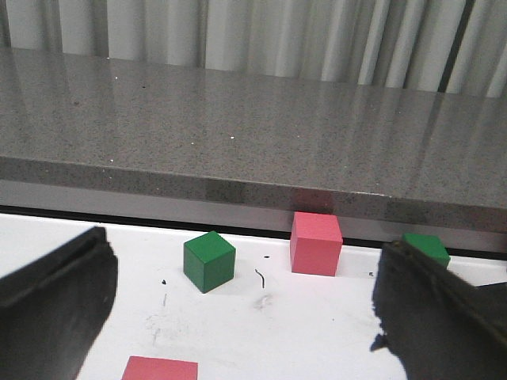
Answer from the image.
Would you say the green cube located at (208, 253) is wider than 0.04 metres? (yes/no)

Yes

which way does the green cube located at (208, 253) need to move to get to the pink cube located at (315, 237)? left or right?

right

